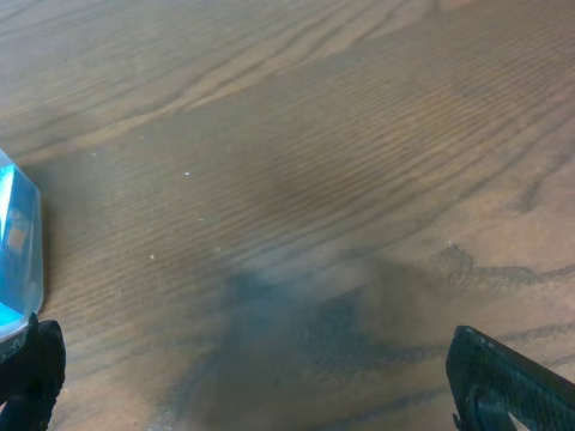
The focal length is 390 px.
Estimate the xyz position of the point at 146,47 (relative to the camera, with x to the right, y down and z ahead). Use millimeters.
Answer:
(-130, -155, 346)

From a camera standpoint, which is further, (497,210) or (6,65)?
(6,65)

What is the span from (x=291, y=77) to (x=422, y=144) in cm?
11.3

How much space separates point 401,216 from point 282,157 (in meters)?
0.085

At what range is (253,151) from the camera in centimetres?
26.3

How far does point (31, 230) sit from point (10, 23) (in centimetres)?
31.7

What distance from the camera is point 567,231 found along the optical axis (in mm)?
212

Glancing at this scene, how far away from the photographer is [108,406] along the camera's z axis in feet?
0.604

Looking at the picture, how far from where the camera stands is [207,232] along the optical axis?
23.2 cm

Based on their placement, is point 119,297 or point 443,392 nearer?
point 443,392

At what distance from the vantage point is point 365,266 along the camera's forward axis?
0.212m

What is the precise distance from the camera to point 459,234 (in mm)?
216

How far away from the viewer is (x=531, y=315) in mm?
191

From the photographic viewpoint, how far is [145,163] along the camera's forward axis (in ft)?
0.880

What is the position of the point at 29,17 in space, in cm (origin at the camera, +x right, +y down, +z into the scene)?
(-28.6, -22.1, 40.4)

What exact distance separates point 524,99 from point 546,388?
0.245 meters

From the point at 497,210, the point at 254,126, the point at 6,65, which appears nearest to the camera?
the point at 497,210

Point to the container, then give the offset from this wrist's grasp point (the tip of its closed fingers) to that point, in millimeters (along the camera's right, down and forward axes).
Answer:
(8,241), offset (-151, -20, 114)
